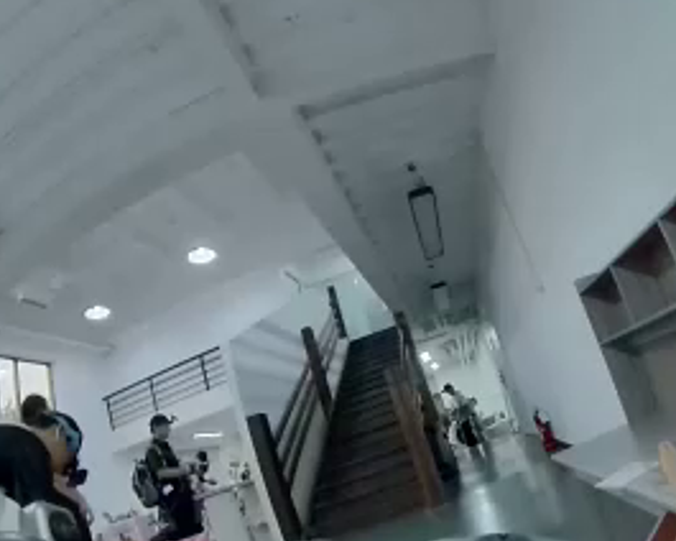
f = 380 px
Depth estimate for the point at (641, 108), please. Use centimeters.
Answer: 83.5 centimeters
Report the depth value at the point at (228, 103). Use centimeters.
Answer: 215.3 centimeters
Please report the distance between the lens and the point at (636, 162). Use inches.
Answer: 36.4 inches
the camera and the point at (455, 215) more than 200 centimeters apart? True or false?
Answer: true
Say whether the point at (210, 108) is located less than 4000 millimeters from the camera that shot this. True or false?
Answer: true
